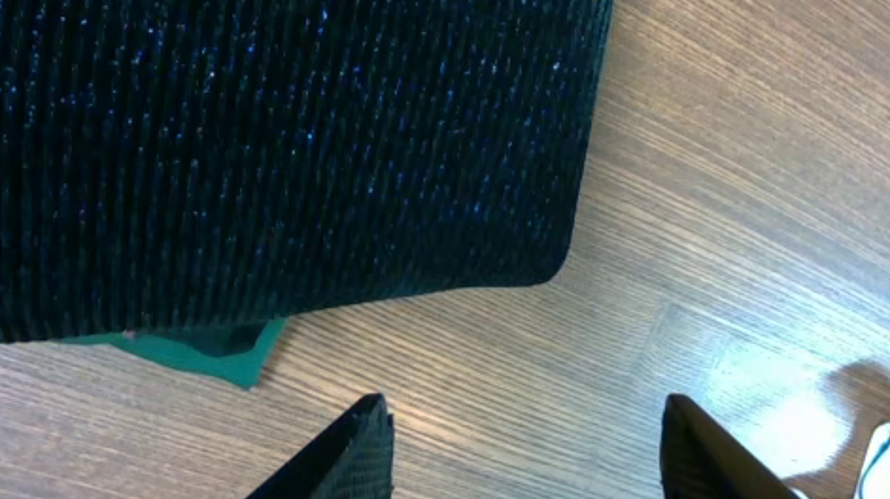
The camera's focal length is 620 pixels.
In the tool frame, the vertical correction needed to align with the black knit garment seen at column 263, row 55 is 50 mm up.
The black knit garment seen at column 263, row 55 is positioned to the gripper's left.
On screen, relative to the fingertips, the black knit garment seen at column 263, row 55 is higher.
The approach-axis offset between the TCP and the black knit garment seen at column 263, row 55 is 33 mm.
